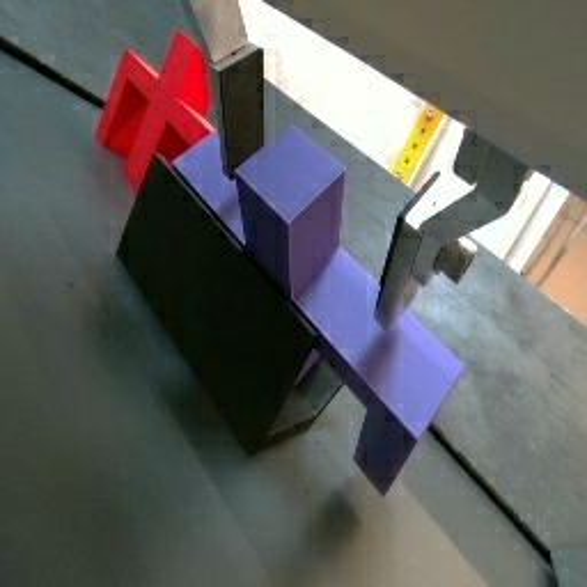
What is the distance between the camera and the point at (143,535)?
About 9.9 centimetres
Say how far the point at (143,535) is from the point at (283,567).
About 4.8 centimetres
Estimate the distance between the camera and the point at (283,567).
About 12.1 centimetres
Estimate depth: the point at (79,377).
About 12.5 centimetres
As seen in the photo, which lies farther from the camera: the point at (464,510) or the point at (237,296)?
The point at (464,510)
